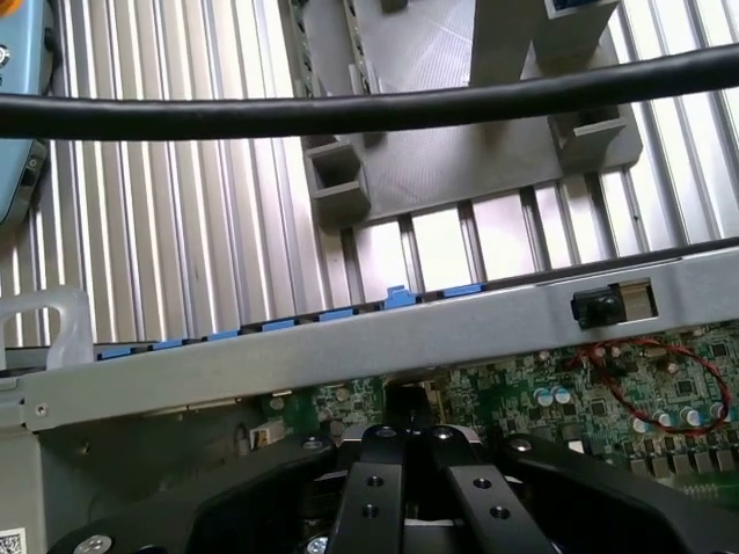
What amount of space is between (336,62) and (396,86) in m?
0.046

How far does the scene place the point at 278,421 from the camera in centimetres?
27.7

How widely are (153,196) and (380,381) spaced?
0.703 feet

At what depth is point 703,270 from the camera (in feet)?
0.362

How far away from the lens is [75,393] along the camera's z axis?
13.5cm

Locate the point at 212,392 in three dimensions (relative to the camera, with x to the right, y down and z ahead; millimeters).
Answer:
(-44, 32, 128)

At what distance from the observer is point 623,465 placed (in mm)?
241

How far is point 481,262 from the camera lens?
0.289 meters

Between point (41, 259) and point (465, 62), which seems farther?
point (41, 259)

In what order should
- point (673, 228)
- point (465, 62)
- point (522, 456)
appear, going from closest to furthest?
point (522, 456)
point (673, 228)
point (465, 62)

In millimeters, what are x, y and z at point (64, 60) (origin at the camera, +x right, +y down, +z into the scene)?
(-241, -171, 358)

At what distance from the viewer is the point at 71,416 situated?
0.442ft

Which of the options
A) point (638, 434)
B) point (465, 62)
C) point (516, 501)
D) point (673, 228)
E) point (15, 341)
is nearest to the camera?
point (516, 501)

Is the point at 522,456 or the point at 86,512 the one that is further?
the point at 86,512

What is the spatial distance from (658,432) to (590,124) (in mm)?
178

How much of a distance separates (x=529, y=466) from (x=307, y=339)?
0.207 feet

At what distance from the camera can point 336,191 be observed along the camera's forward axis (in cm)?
26.6

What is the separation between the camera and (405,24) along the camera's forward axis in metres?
0.308

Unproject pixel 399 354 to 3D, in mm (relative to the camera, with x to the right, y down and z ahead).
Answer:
(8, 20, 120)

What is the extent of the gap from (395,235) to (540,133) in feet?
0.364

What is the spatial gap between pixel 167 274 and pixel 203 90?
138mm

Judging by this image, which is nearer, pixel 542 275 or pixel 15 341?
pixel 542 275

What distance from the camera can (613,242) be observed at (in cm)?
27.7
